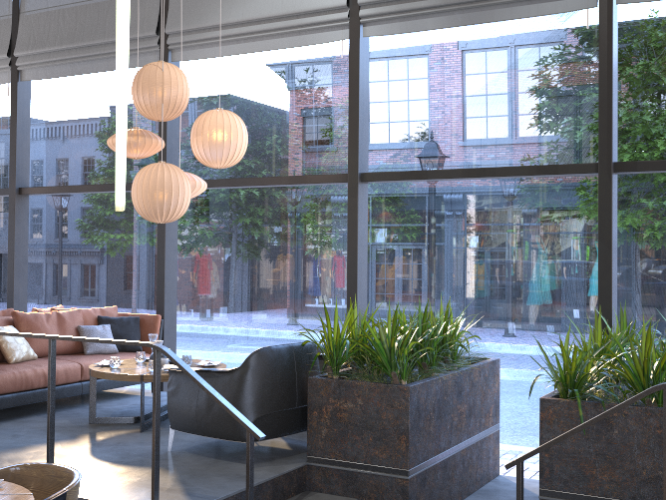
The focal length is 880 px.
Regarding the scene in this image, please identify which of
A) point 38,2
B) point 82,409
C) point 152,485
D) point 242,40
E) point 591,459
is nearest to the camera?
point 152,485

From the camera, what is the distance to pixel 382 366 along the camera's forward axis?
18.1 ft

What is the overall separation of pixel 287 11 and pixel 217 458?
13.4ft

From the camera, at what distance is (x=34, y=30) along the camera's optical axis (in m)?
9.35

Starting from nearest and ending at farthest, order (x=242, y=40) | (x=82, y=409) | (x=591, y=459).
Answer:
1. (x=591, y=459)
2. (x=82, y=409)
3. (x=242, y=40)

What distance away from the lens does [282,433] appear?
5.68 meters

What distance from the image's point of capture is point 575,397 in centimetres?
497

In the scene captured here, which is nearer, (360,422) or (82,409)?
(360,422)

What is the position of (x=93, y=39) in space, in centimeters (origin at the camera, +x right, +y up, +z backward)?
(-245, 215, -889)

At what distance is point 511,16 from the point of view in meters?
6.99

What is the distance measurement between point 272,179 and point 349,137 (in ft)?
2.83

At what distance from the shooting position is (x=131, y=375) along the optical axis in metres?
6.50

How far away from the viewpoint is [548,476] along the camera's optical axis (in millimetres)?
4964

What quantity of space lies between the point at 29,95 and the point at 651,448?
24.7 ft

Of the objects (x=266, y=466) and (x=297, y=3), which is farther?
(x=297, y=3)

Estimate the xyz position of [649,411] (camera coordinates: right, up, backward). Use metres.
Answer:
(1.65, -0.84, -4.73)

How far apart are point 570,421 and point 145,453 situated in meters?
2.72

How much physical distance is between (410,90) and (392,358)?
9.58ft

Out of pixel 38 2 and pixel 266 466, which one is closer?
pixel 266 466

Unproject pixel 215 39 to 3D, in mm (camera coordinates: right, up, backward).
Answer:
(-1104, 1982, -8256)

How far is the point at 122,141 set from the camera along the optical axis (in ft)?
10.7

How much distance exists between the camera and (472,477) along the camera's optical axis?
6377mm

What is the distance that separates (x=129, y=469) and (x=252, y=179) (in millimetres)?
3418
